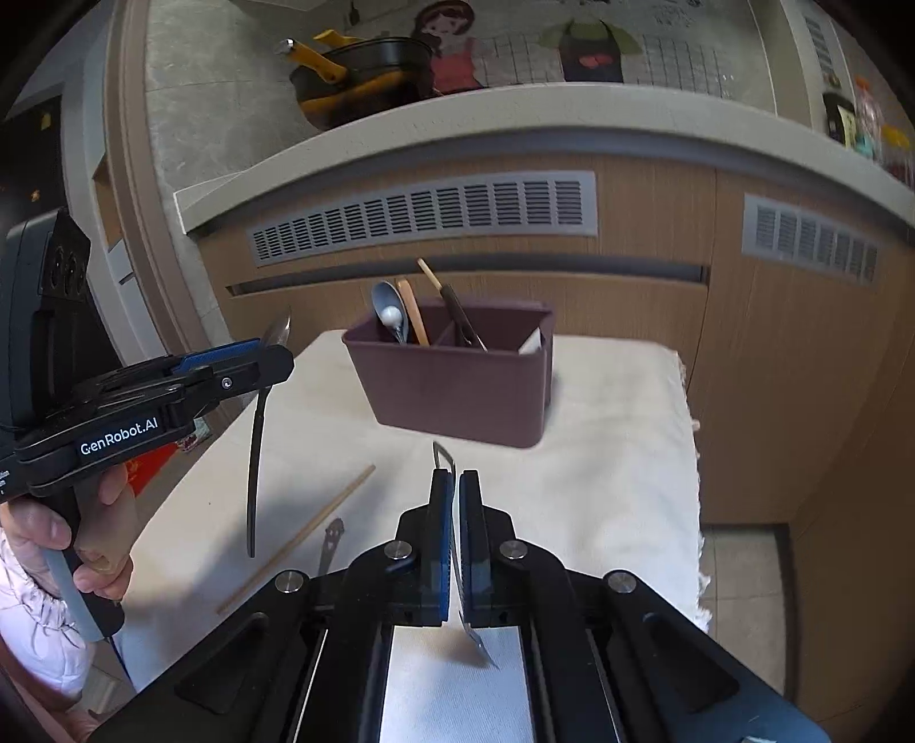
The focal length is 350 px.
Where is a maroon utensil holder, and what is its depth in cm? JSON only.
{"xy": [446, 388], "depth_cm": 30.1}
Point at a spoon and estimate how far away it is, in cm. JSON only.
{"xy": [386, 298], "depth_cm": 34.7}
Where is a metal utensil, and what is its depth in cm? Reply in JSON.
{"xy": [335, 530], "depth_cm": 26.8}
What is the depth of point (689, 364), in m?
0.414
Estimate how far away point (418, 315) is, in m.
0.347
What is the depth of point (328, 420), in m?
0.388
